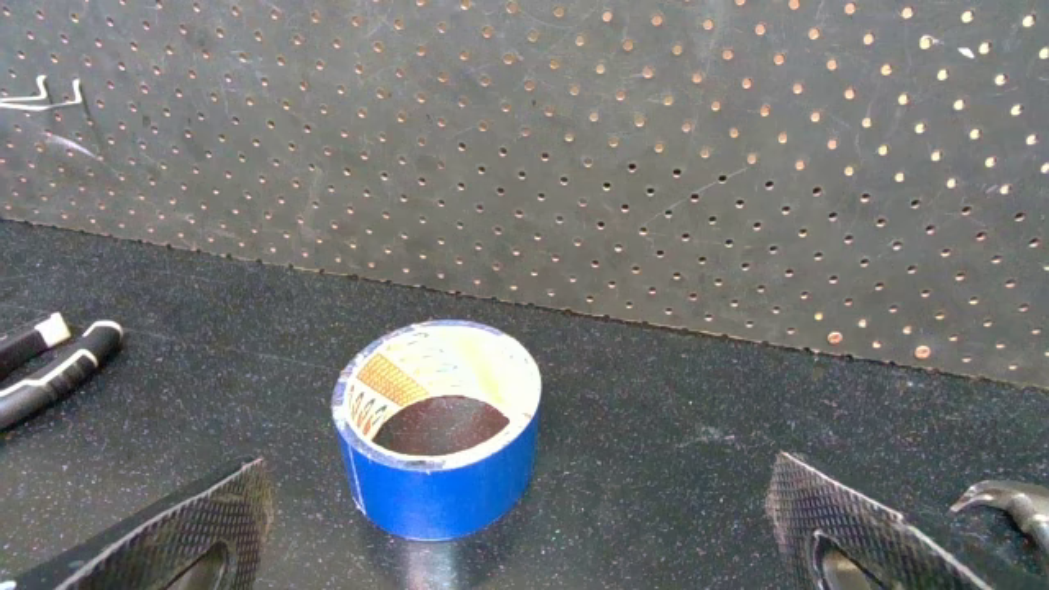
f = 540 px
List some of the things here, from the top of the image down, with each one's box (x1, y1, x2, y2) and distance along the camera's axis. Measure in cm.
- black tool handle: [0, 321, 123, 431], 28.0 cm
- blue tape roll: [333, 321, 541, 541], 20.9 cm

